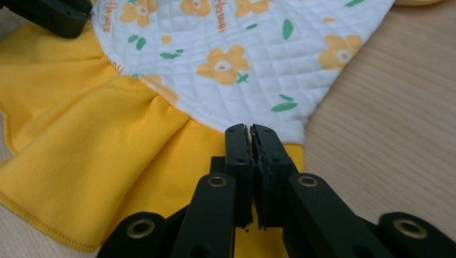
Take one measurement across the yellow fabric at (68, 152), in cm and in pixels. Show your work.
Actual span ≈ 7.7 cm
Edge pixels: (18, 214), (131, 77)
Span in the image = sqrt((131 - 18)^2 + (214 - 77)^2) = 178 px
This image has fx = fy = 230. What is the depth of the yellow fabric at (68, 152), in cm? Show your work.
Distance = focal length * actual span / span in the image = 230 * 7.7 / 178 = 9.9 cm
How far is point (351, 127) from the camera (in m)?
0.127
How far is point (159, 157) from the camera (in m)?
0.109
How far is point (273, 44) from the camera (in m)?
0.145
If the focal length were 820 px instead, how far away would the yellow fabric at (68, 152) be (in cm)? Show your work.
Distance = focal length * actual span / span in the image = 820 * 7.7 / 178 = 35.5 cm
